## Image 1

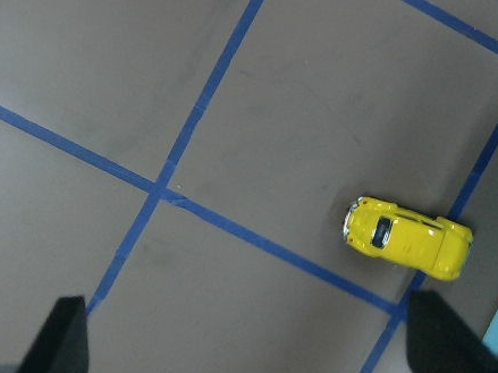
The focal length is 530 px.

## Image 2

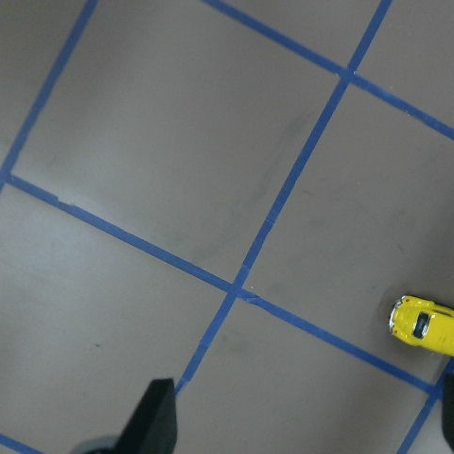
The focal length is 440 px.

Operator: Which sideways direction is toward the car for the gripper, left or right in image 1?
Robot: right
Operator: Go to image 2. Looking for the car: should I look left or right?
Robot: right
